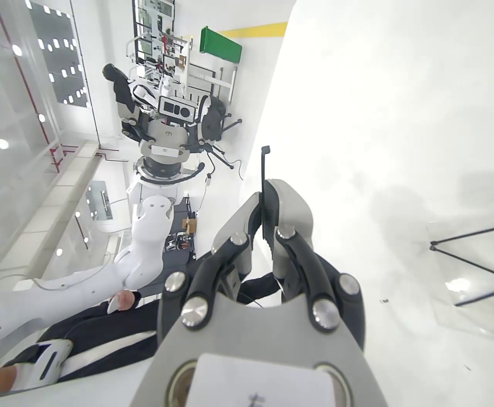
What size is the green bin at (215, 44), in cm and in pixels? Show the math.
Actual size ≈ 48.0 cm
Edges: (200, 38), (241, 51)
Size in pixels = √((241 − 200)² + (51 − 38)²) = 43 px
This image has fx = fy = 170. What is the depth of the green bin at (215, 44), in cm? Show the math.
Depth = focal length × actual size / size in pixels = 170 × 48.0 / 43 = 189.8 cm
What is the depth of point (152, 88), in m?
2.363
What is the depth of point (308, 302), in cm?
6.0
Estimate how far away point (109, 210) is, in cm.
520.2
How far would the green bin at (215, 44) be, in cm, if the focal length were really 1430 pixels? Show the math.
Depth = focal length × actual size / size in pixels = 1430 × 48.0 / 43 = 1596.3 cm
